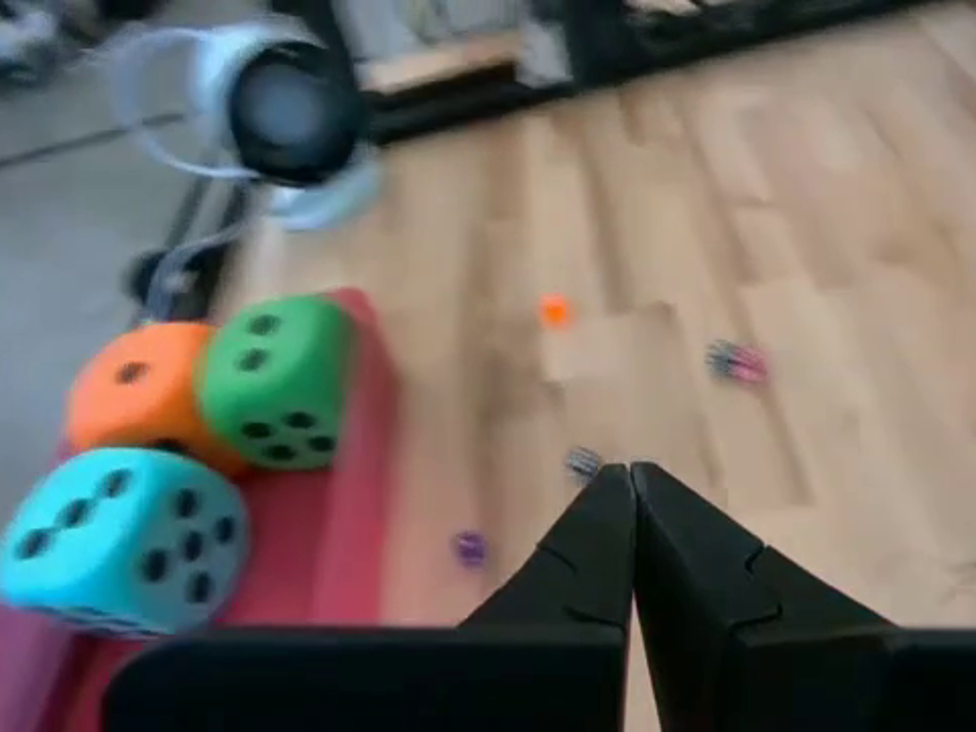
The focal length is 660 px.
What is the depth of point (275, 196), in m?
0.586
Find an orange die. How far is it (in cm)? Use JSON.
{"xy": [133, 409], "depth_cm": 36.0}
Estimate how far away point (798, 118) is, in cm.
51.3
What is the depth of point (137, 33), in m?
3.415
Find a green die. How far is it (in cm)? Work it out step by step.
Position in the image: (273, 379)
Opposite edges: (257, 463), (288, 299)
Apparent size = √((288 − 257)² + (463 − 299)²) = 167 px
True size ≈ 9.8 cm
Depth = focal length × true size / apparent size = 660 × 9.8 / 167 = 38.7 cm
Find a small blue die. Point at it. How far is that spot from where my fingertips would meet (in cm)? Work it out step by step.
Where the fingertips would meet: at (632, 487), depth ≈ 11.0 cm
Small blue die: at (125, 541), depth ≈ 30.7 cm
Forward = object depth − fingertip depth = 30.7 − 11.0 = 19.7 cm
Right of the fingertips ≈ -22.0 cm
Down from the fingertips ≈ 6.1 cm
Straight-line distance = √(forward² + right² + down²) = √(19.7² + (-22.0)² + 6.1²) = 30.2 cm
